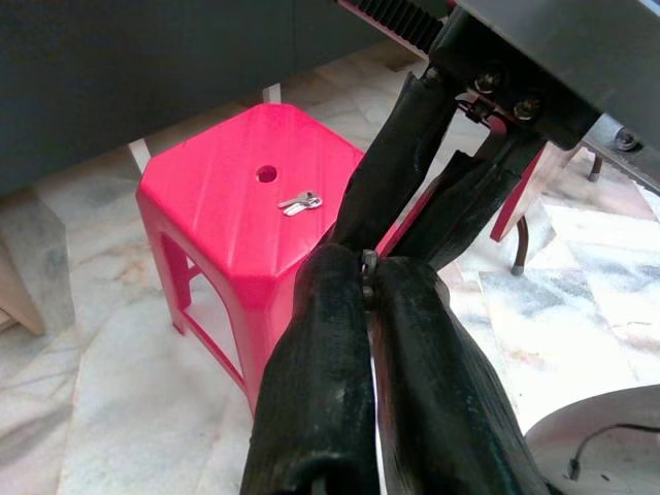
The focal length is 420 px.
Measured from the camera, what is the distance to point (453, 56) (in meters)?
0.094

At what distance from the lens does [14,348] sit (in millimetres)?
835

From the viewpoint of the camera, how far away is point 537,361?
87.3 centimetres

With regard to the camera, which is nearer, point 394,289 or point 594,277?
point 394,289

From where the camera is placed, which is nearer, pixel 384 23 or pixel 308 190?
pixel 384 23

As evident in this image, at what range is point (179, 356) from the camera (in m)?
0.838

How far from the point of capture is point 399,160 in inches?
4.22

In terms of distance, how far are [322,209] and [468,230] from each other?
0.395 metres

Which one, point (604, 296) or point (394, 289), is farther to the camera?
point (604, 296)

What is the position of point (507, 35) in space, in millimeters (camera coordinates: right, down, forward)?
(33, -40, 77)

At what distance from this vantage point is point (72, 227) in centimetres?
100.5

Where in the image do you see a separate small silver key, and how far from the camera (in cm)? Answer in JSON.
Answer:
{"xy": [299, 199], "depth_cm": 50.6}

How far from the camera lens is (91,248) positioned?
38.39 inches

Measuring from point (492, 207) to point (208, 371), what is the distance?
0.809 m

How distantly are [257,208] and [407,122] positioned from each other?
0.407 m

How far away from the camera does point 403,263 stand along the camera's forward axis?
8.8 centimetres

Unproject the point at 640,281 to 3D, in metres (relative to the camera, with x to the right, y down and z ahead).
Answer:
(0.752, 0.077, 1.007)

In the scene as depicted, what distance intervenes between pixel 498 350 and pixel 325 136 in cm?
60.1
